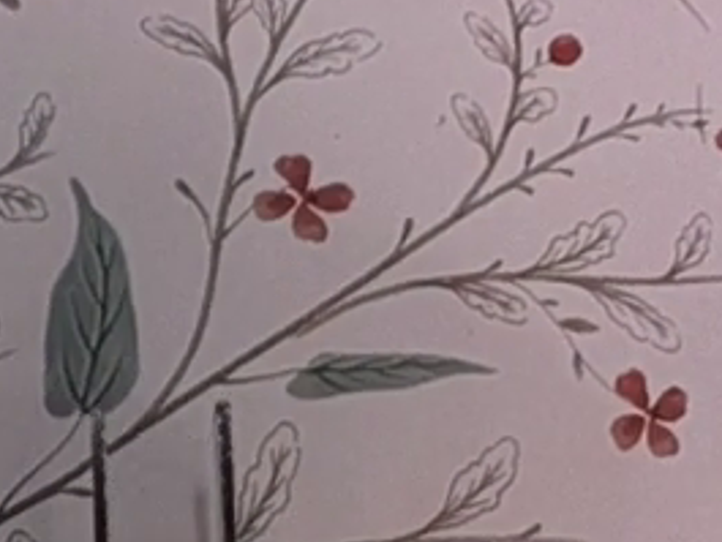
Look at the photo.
(1) Is the gap between the camera and point column 603, row 251 smaller than 12 cm?
Solution: No
(2) Work out how much farther point column 529, row 129 lies from the camera than point column 183, row 418 does. A rough figure will do.
Solution: 3 cm
(3) How distant is point column 254, row 134 from point column 578, row 69? A rough figure will do.
Solution: 6 cm
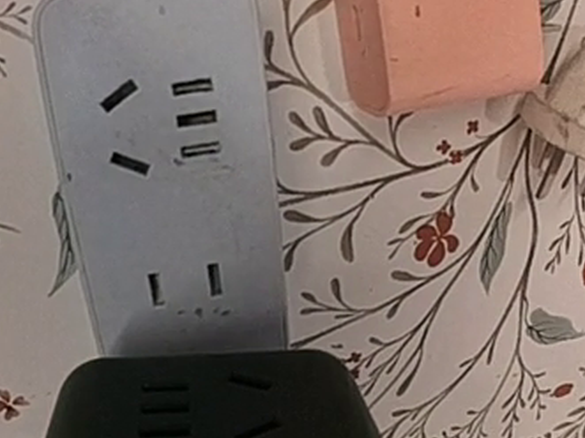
(4) Is the gap between the camera and point column 577, row 214 smaller than 40 cm?
Solution: Yes
(5) How distant is the grey strip at column 167, row 163 from point column 232, row 80? A rough figure will do.
Solution: 2 cm
